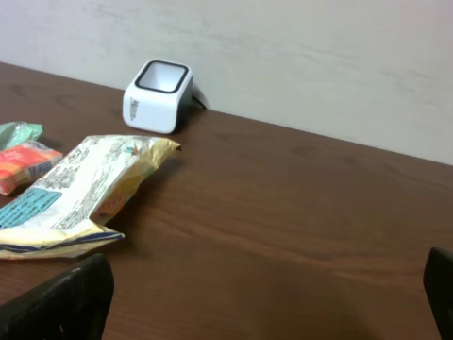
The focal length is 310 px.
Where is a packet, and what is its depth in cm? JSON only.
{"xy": [42, 227], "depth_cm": 24.4}
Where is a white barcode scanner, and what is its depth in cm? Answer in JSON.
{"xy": [158, 94], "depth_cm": 48.4}
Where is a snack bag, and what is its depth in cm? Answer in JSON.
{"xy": [5, 169], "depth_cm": 31.5}
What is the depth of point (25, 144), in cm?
35.7
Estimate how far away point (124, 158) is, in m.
0.314
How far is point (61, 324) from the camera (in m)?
0.070
